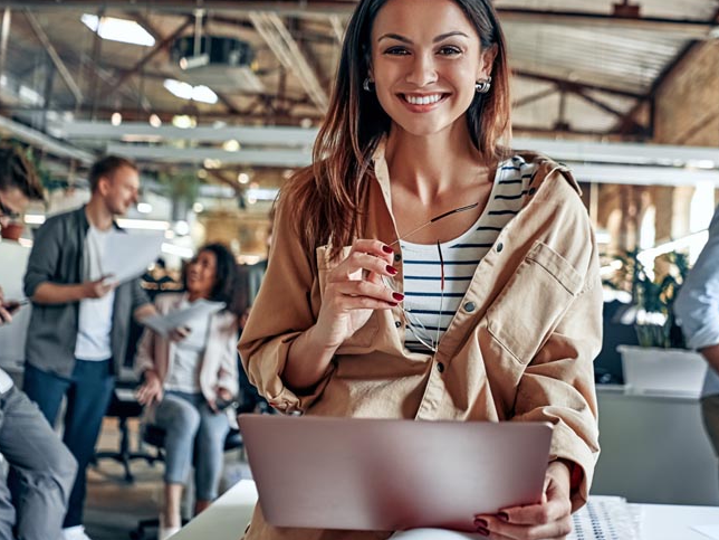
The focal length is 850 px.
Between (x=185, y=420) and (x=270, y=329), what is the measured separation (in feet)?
9.60

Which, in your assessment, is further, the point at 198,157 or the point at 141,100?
the point at 141,100

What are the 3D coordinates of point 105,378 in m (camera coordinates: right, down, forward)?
(-1.19, 0.51, 4.11)

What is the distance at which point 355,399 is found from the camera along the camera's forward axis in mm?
1277

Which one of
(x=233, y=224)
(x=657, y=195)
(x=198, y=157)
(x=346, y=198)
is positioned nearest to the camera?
(x=346, y=198)

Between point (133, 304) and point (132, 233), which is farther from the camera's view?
point (133, 304)

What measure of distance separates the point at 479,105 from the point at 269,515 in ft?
2.59

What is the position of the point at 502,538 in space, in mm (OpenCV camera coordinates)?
(179, 334, 1059)

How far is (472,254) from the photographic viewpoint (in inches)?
53.6

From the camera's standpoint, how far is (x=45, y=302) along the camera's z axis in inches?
150

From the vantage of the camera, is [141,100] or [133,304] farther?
[141,100]

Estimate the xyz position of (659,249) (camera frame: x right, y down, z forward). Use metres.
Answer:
(1.63, -0.11, 4.54)

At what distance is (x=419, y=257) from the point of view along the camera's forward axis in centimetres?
136

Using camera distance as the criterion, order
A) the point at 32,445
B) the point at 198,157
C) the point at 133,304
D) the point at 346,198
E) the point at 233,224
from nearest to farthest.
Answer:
the point at 346,198 → the point at 32,445 → the point at 133,304 → the point at 198,157 → the point at 233,224

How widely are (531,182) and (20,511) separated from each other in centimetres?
234

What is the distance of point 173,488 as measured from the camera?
13.2 ft

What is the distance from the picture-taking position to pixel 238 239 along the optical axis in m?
20.0

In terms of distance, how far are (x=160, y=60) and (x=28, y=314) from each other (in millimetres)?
7450

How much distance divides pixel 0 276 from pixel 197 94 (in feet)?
20.7

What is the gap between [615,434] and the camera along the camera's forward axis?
3.47 m

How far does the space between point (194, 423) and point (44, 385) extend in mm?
714

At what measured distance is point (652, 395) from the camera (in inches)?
139

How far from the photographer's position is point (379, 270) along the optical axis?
1.16 m
